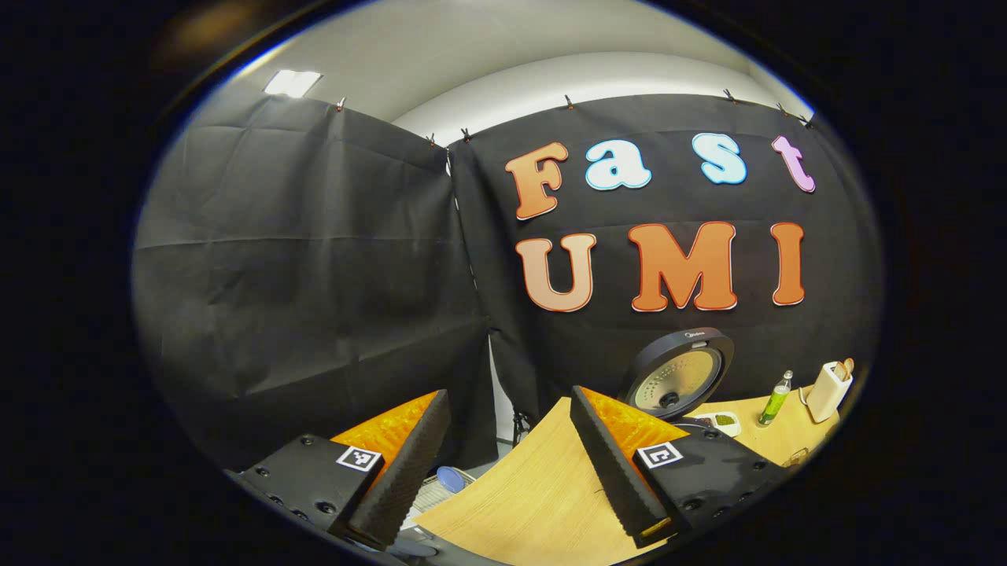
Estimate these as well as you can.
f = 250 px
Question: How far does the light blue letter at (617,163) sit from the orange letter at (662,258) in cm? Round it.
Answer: The actual distance between the orange letter at (662,258) and the light blue letter at (617,163) is close to 41 centimetres.

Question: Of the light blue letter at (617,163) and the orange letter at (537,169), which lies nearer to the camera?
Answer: When the light blue letter at (617,163) and the orange letter at (537,169) are compared by distance to the camera, the closer is the light blue letter.

